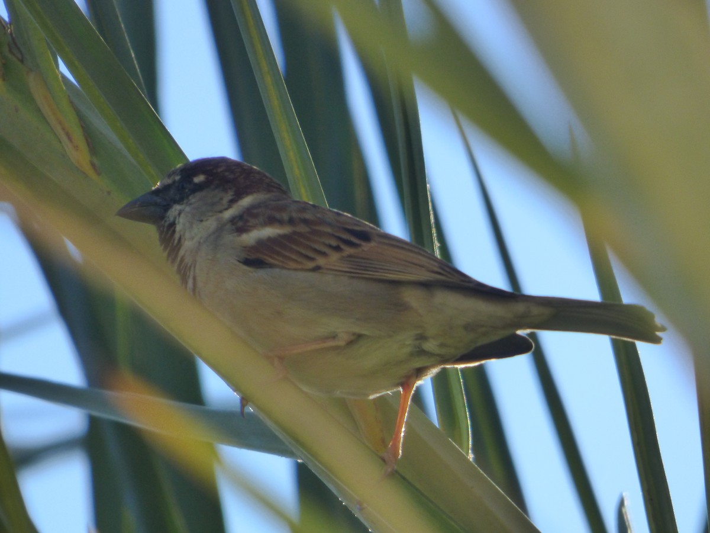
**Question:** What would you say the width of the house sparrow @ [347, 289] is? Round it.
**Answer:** around 5 centimetres

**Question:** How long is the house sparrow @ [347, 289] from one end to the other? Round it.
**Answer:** around 15 centimetres

